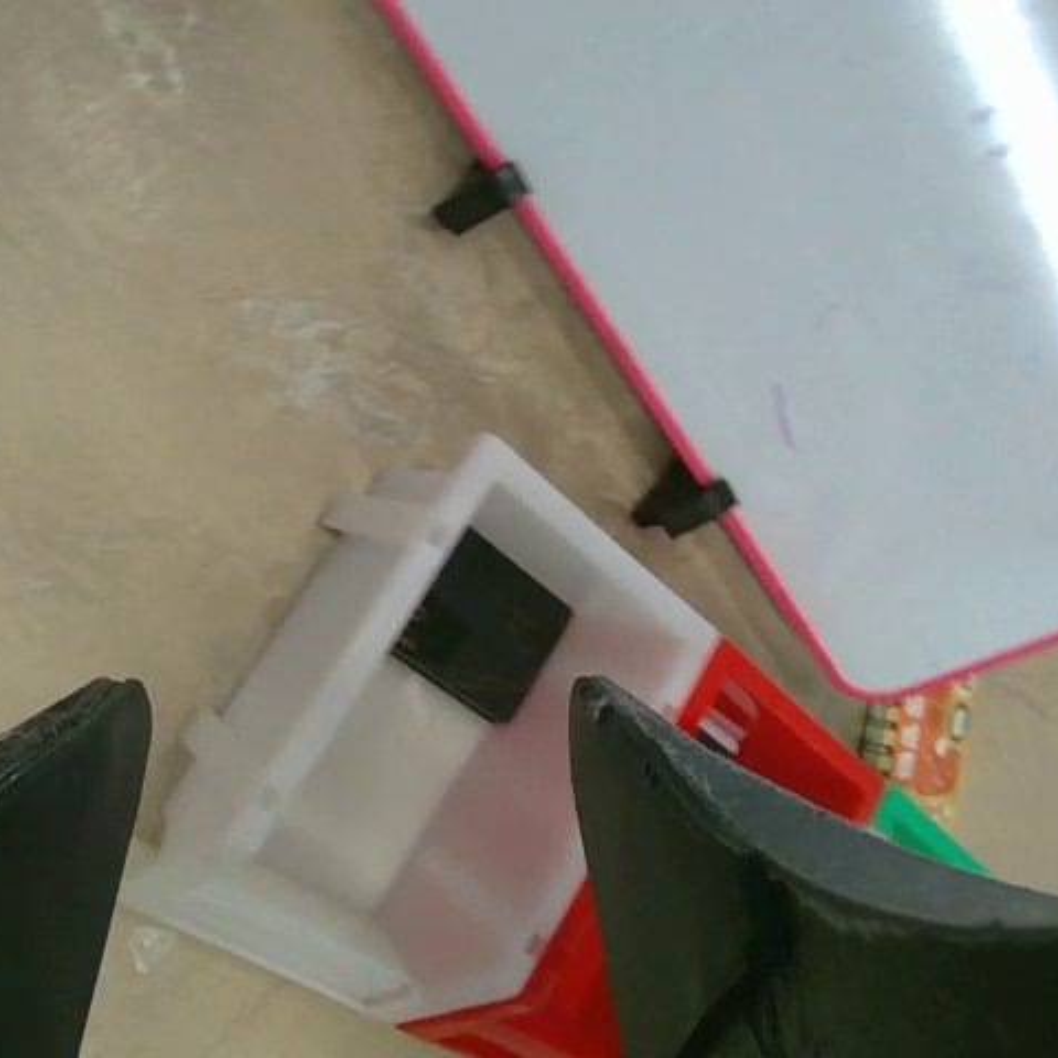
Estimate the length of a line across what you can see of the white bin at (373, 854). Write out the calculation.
Real size: about 18.6 cm
Edges: (287, 978), (559, 496)
Size in the image = sqrt((559 - 287)^2 + (978 - 496)^2) = 553 px
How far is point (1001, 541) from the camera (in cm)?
37.3
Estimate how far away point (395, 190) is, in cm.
34.5
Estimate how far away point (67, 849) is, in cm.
11.1
